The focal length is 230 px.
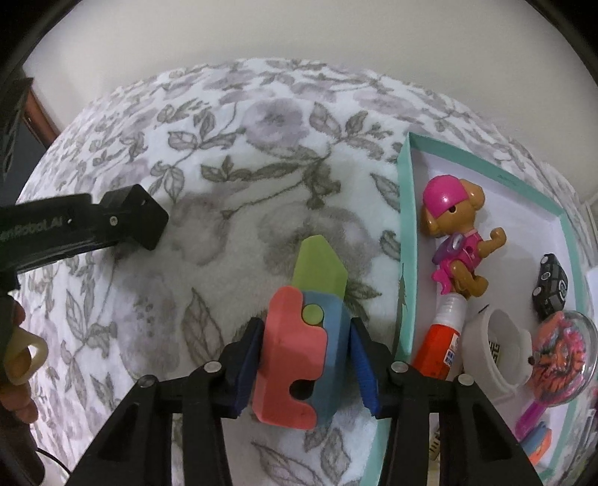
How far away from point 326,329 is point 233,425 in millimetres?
81

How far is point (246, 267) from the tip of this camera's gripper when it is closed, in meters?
0.050

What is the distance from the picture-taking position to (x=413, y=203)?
0.117m

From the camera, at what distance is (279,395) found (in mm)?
93

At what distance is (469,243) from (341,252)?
0.082 meters

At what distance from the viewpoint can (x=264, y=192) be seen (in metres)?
0.157

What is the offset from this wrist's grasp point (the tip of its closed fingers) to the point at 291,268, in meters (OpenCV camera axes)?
(-0.008, -0.034, 0.009)

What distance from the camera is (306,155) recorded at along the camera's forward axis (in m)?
0.170

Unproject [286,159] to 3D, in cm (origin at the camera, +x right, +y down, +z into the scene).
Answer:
(-1.3, -8.3, 16.9)

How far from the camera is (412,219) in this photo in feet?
0.382

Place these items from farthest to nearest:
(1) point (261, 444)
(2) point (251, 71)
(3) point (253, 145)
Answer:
(2) point (251, 71)
(3) point (253, 145)
(1) point (261, 444)

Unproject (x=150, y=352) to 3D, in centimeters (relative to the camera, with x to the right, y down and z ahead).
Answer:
(-9.9, 5.8, 11.8)

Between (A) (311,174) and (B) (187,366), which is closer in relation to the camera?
(B) (187,366)

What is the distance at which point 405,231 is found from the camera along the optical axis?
0.127m

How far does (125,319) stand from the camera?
0.125 metres

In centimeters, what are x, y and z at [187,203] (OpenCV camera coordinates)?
(-8.8, -4.6, 15.6)

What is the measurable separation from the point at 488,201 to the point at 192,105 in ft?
1.120

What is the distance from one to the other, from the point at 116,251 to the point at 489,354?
0.870 ft

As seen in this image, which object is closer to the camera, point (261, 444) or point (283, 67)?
point (261, 444)

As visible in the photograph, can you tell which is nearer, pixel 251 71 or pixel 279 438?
pixel 279 438

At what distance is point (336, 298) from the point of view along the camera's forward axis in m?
0.112

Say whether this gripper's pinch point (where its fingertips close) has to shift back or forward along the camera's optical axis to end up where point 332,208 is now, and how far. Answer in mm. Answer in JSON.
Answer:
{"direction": "forward", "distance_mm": 23}

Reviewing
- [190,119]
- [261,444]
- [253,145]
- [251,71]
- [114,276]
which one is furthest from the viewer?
[251,71]

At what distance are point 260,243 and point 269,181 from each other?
0.165 ft

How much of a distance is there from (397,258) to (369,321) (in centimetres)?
4.6

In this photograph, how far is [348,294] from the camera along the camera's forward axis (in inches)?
5.20

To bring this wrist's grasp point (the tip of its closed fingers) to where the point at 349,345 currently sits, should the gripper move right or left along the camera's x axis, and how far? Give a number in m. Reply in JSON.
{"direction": "right", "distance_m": 0.023}
